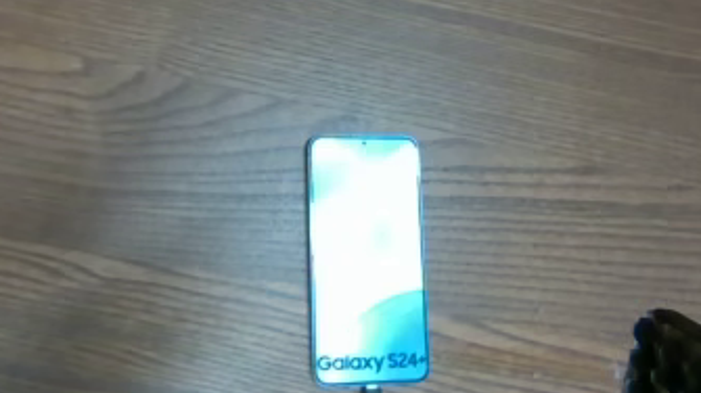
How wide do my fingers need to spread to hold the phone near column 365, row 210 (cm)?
7.5
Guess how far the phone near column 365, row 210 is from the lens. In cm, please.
44.6
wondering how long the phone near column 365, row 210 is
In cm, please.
15.6
